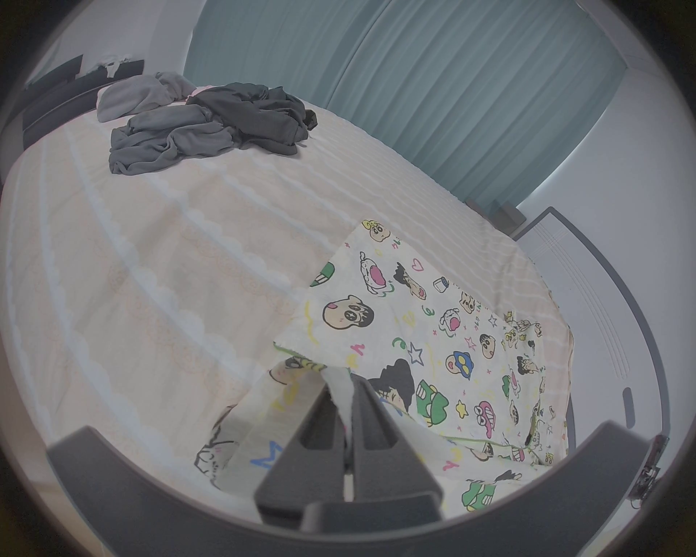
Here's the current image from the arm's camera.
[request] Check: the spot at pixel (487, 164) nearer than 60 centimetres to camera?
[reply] no
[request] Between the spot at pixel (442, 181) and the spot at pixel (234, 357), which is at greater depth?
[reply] the spot at pixel (442, 181)
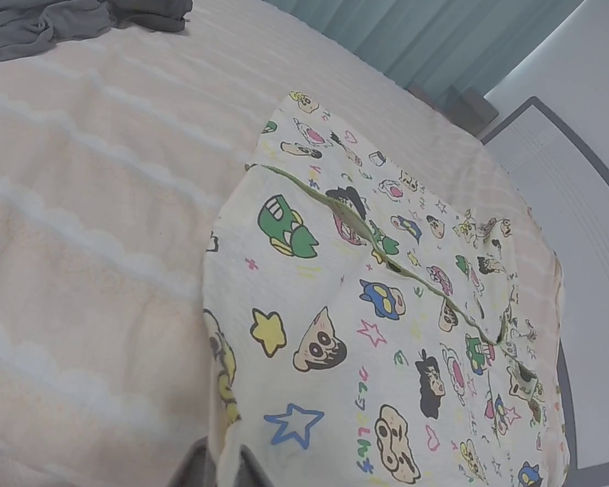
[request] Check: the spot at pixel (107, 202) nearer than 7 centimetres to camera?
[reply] no
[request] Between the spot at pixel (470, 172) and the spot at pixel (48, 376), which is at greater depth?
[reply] the spot at pixel (470, 172)
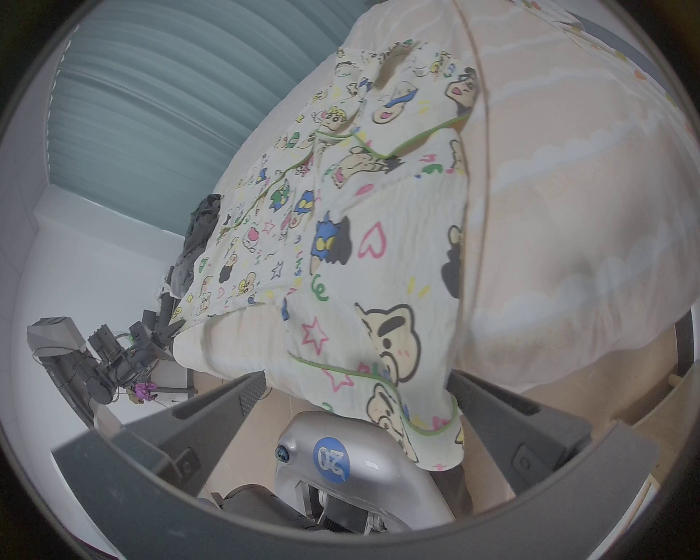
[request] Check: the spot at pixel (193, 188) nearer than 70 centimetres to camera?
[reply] no
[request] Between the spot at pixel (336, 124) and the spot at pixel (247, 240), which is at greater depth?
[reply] the spot at pixel (247, 240)
